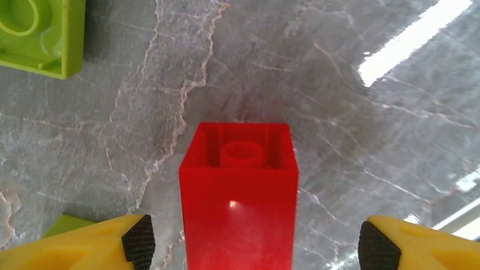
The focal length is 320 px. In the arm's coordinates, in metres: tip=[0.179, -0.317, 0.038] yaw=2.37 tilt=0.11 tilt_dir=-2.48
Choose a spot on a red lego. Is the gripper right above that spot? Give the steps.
Red lego: pixel (238, 200)
Spot straight below the gripper: (256, 229)
Offset right in the picture ≈ -0.005 m
Offset up in the picture ≈ 0.014 m
Picture right, in the arm's axes = (cos(yaw), sin(yaw)) = (cos(2.37), sin(2.37)) = (-0.717, 0.697)
Picture up, in the arm's axes = (-sin(yaw), cos(yaw)) = (-0.697, -0.717)
Move = offset right * picture right + offset up * picture up = -0.005 * (-0.717, 0.697) + 0.014 * (-0.697, -0.717) = (-0.006, -0.014) m
Goal = tip + move = (0.179, -0.317) + (-0.006, -0.014) = (0.173, -0.331) m
Length of the move = sqrt((-0.006)^2 + (-0.014)^2) = 0.015 m
Lined up (within 0.02 m)? 0.015 < 0.02, so yes
